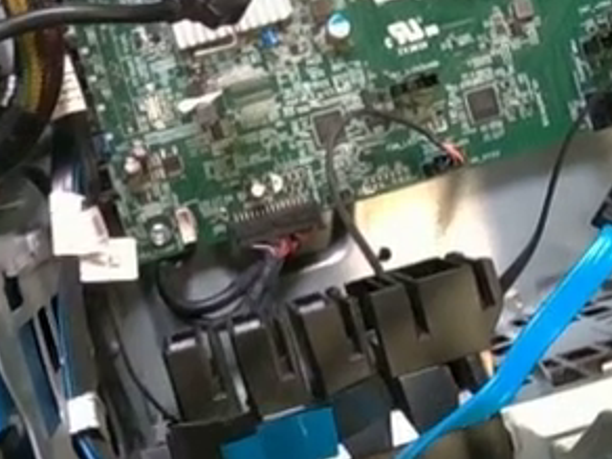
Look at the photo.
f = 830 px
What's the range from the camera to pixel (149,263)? about 31.1 cm
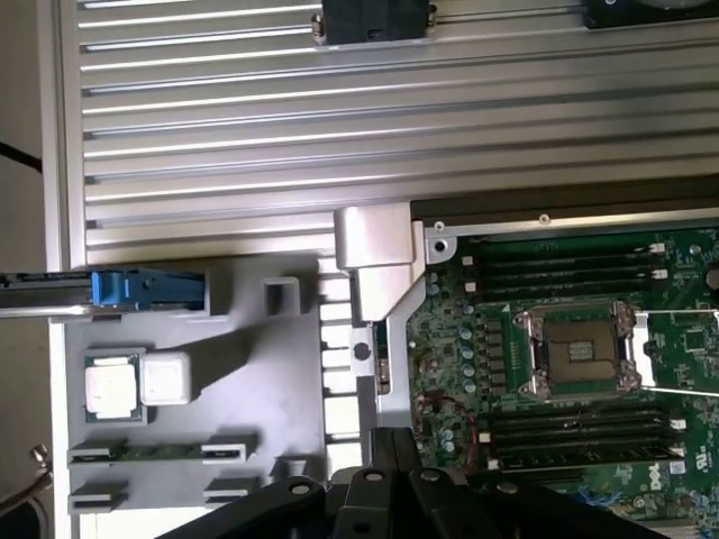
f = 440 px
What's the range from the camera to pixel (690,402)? about 35.0 cm
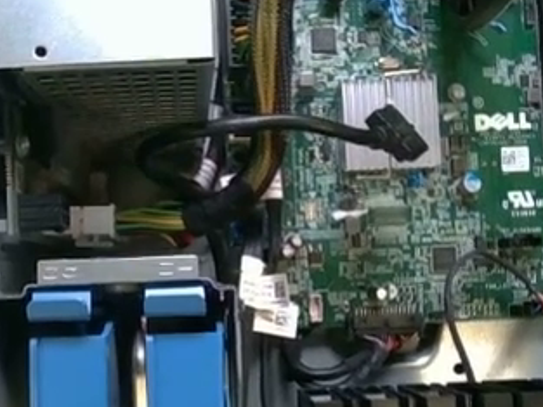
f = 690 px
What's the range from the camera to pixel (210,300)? about 19.1 cm
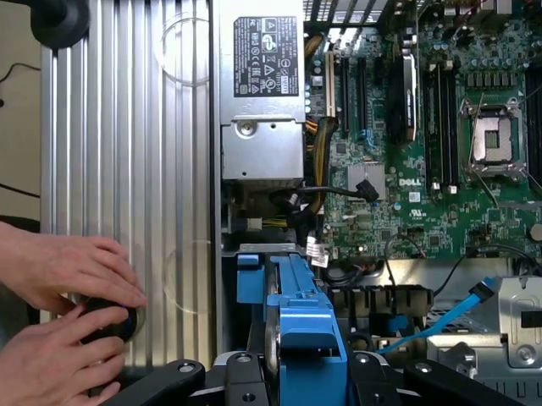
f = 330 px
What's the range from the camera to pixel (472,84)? about 40.0 cm
